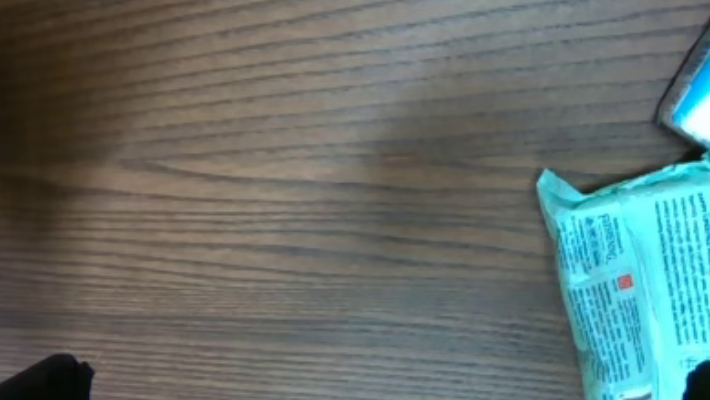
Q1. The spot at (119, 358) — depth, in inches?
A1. around 11.7 inches

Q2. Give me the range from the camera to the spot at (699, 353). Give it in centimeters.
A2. around 22.1 centimeters

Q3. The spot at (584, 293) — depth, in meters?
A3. around 0.224 meters

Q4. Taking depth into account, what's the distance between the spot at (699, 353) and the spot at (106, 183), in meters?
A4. around 0.264 meters

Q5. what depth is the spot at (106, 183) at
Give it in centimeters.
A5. around 28.3 centimeters

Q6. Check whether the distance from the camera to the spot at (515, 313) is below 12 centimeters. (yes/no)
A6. no

